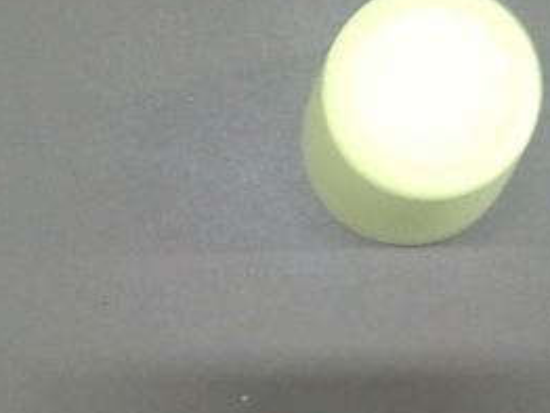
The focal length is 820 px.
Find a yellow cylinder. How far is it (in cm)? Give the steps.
Location: (422, 112)
Edges: (323, 63), (516, 160)
Apparent size = sqrt((516 - 323)^2 + (160 - 63)^2) = 216 px
True size ≈ 5.6 cm
Distance = focal length * true size / apparent size = 820 * 5.6 / 216 = 21.3 cm
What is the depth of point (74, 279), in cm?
30.2
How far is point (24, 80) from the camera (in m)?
0.299
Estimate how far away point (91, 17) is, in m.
0.296
